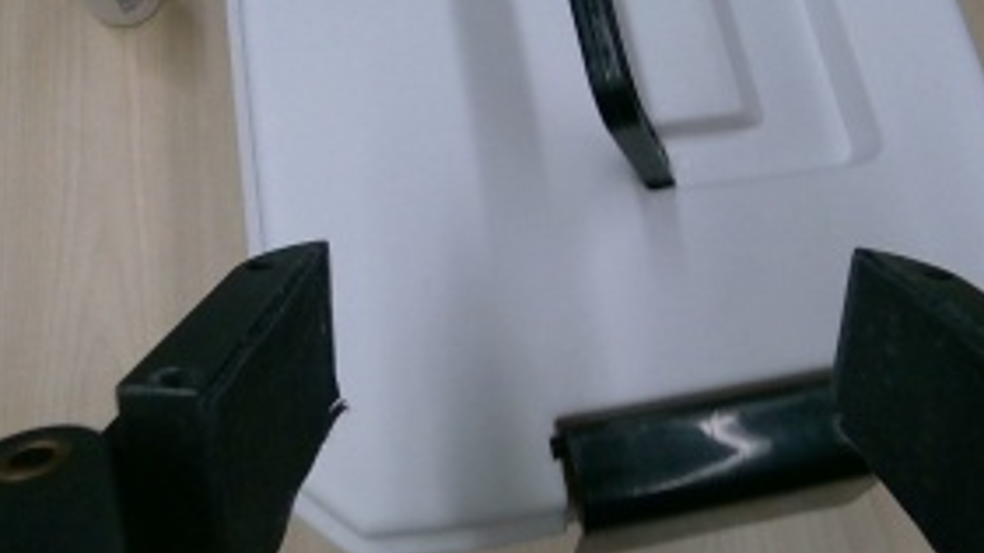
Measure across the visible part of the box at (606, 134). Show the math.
Physical span ≈ 17.4 cm
Edges: (245, 200), (979, 66)
Span in pixels = √((979 − 245)² + (200 − 66)²) = 746 px
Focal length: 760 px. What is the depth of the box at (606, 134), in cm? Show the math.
Depth = focal length × physical span / span in pixels = 760 × 17.4 / 746 = 17.7 cm
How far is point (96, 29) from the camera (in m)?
0.32
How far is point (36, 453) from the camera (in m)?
0.06
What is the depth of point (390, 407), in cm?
14.8
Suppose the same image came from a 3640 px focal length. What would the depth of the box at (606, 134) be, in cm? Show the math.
Depth = focal length × physical span / span in pixels = 3640 × 17.4 / 746 = 84.9 cm
